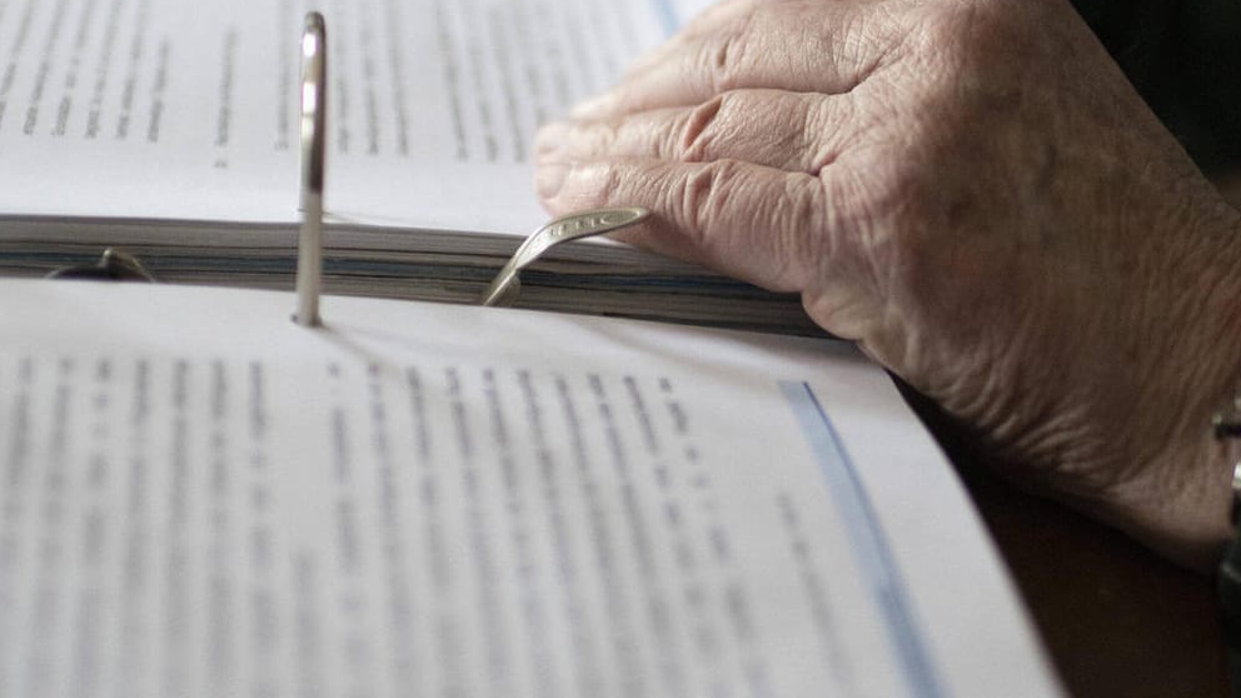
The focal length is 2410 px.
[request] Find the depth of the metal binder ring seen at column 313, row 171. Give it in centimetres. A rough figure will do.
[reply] 37 cm
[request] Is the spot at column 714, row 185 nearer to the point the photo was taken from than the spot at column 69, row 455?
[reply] No
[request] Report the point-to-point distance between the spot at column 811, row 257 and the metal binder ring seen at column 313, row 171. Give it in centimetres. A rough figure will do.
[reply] 8 cm
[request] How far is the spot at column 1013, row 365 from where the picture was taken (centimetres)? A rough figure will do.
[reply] 38 cm
